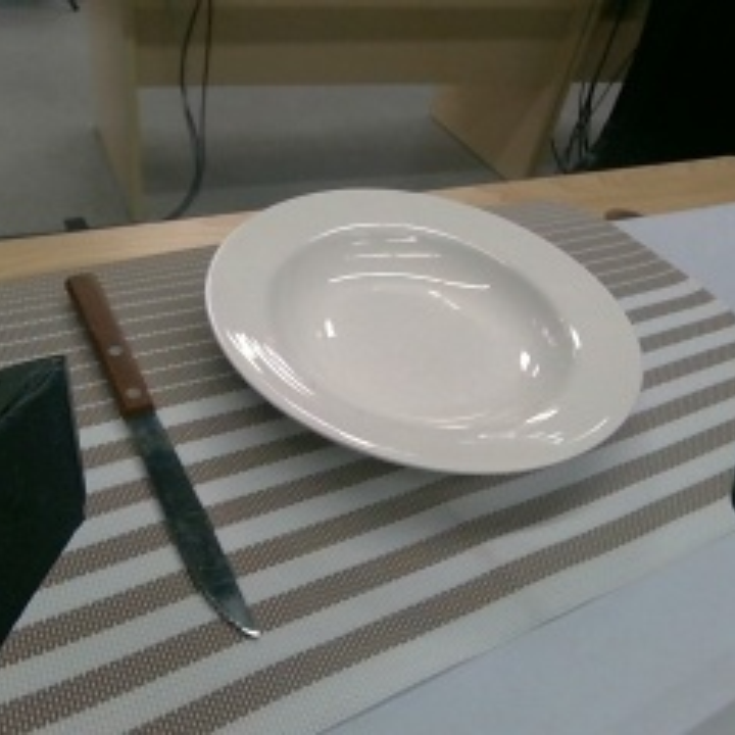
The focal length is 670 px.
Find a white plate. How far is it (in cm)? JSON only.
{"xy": [424, 323], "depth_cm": 35.9}
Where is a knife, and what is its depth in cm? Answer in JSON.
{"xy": [154, 445], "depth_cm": 27.7}
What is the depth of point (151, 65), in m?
1.355
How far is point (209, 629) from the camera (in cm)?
22.8
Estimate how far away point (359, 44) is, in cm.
150.3
